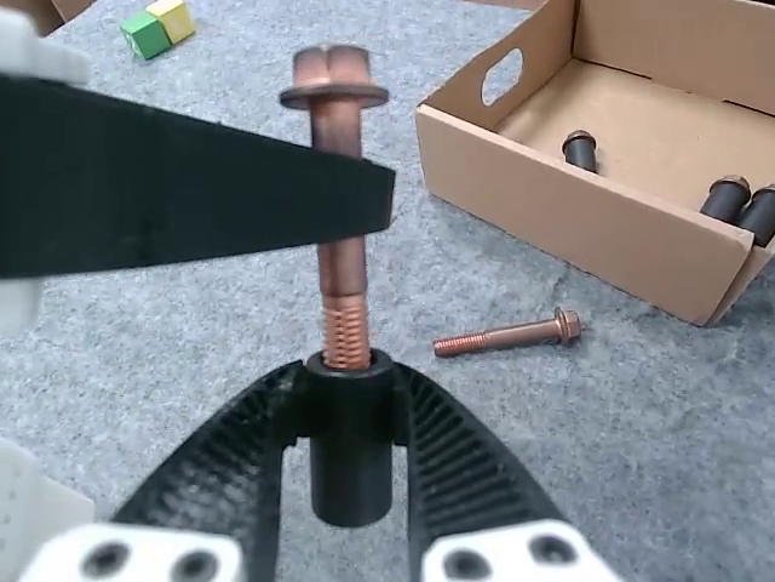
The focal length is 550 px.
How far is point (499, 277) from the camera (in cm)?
30.0
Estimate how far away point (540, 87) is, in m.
0.39
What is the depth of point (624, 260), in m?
0.26
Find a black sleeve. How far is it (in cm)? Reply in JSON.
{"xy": [349, 461], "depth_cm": 12.3}
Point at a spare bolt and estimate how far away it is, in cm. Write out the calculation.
Pixel: (509, 334)
Opposite edges: (436, 339), (580, 323)
Size in pixels = √((580 - 436)² + (339 - 323)²) = 145 px
Physical size ≈ 7.0 cm
Depth = focal length × physical size / size in pixels = 550 × 7.0 / 145 = 26.6 cm
